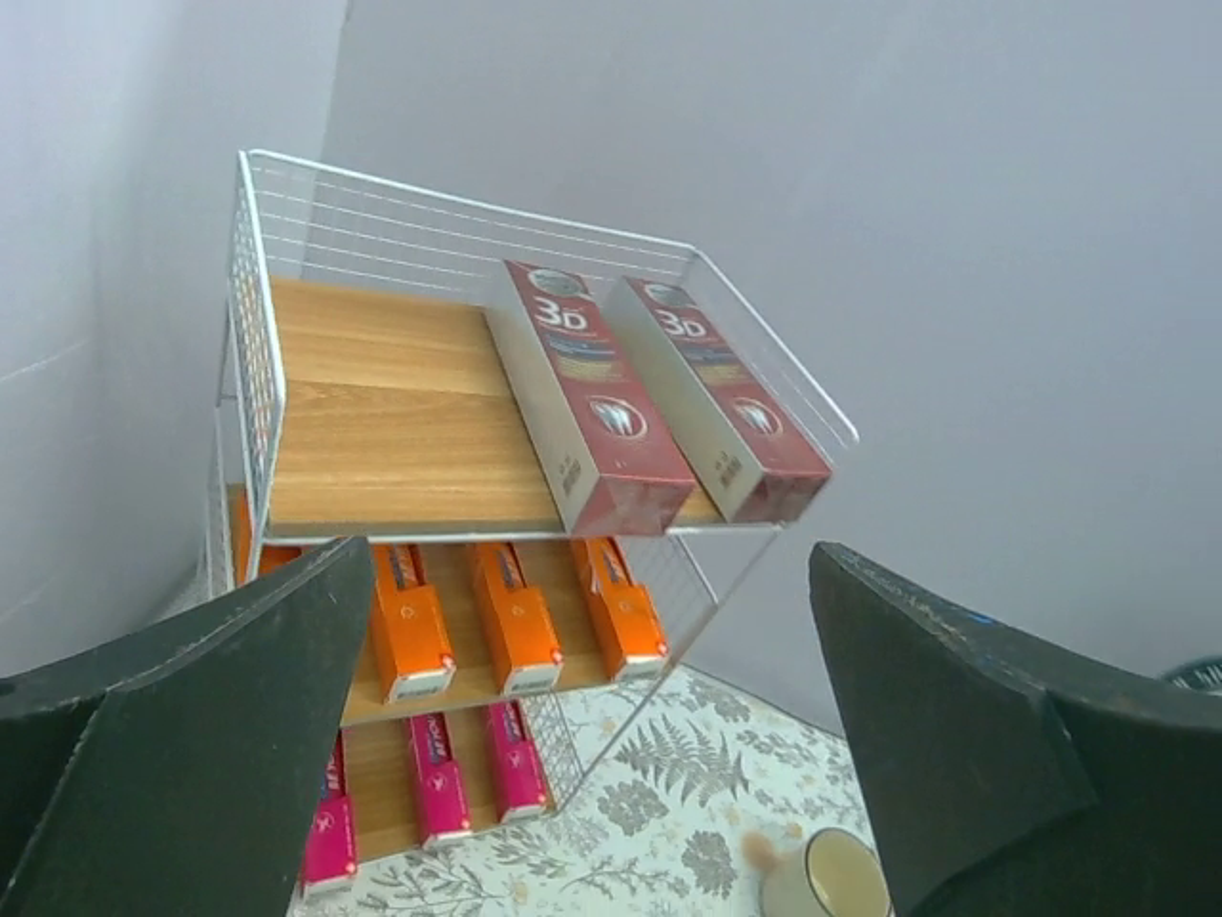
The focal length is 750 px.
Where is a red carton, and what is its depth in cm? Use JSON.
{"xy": [617, 472], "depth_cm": 34.5}
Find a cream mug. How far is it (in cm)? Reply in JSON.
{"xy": [829, 877], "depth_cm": 68.4}
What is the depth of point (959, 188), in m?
0.57
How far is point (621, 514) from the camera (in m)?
0.36
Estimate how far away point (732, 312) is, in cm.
49.7
